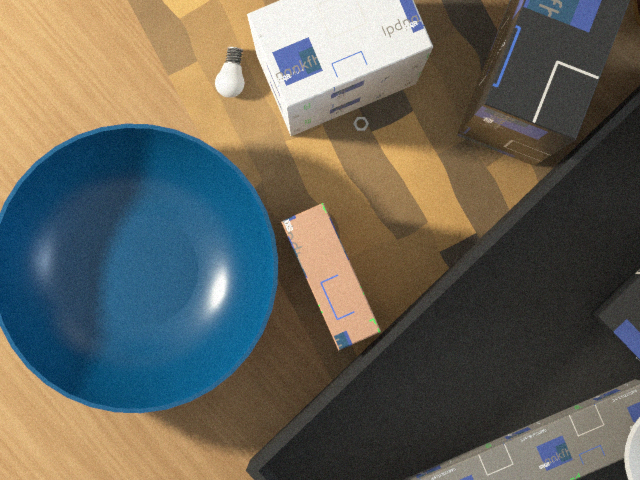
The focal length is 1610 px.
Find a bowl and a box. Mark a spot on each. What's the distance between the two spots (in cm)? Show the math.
Bowl: at (135, 268), depth ≈ 114.3 cm
Box: at (331, 276), depth ≈ 107.2 cm
Gap across the image ≈ 13.8 cm
Depth gap = 114.3 - 107.2 = 7.1 cm
Straight-line distance = √(gap across the image² + depth gap²) = √(13.8² + 7.1²) = 15.5 cm
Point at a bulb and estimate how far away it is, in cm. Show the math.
Pixel: (231, 74)
Opposite edges: (229, 47), (229, 97)
Apparent size = 97 - 47 = 50 px
Real size ≈ 3.6 cm
Distance from the camera = focal length × real size / apparent size = 1610 × 3.6 / 50 = 115.9 cm
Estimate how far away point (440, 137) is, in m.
1.150
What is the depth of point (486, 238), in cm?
108.0
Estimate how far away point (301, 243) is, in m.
1.072
